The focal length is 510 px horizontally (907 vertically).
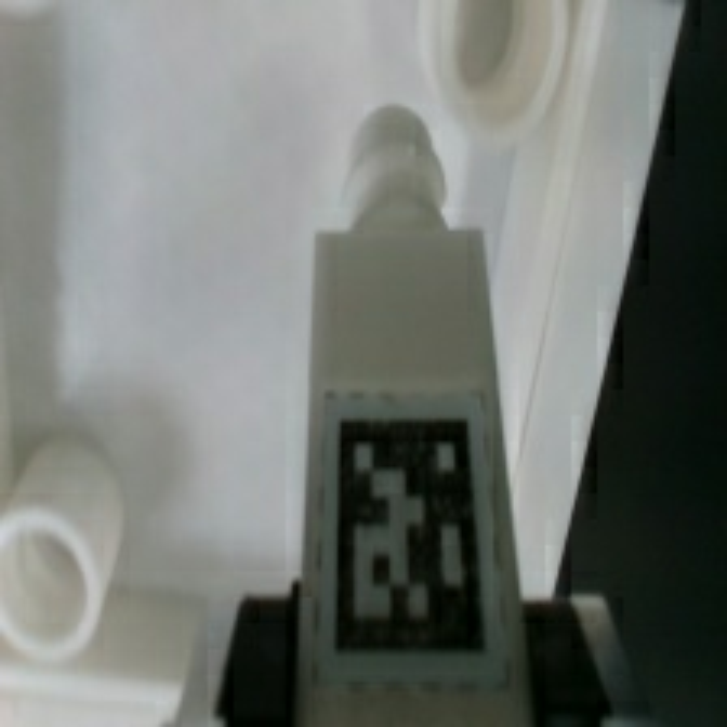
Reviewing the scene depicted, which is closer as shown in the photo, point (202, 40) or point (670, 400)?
point (202, 40)

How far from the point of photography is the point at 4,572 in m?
0.150

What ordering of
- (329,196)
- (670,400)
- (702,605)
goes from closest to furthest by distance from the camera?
(329,196) → (670,400) → (702,605)

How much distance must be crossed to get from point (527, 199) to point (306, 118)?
6.6 cm

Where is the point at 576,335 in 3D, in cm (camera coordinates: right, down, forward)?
(6.1, -0.4, 15.1)

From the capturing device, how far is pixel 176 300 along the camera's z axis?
0.161m

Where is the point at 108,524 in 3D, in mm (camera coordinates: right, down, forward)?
(-81, 29, 160)

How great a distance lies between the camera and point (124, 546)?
0.177 meters

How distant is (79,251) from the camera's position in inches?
6.09

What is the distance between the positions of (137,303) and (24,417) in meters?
0.045

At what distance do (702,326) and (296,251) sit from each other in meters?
0.145

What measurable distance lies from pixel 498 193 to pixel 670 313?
0.239 ft

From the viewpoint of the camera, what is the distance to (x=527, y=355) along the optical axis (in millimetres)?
151

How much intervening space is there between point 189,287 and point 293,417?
0.041 meters

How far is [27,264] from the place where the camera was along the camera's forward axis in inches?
6.07

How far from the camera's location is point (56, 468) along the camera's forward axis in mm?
157

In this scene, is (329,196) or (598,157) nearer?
(598,157)

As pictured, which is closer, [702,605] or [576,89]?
[576,89]

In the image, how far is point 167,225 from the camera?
0.511 feet

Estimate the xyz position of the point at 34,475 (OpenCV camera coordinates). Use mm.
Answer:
(-101, 20, 155)

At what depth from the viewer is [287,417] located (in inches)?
6.86

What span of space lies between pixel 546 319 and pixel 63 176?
0.142 m

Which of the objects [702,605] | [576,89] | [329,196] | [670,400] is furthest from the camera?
[702,605]
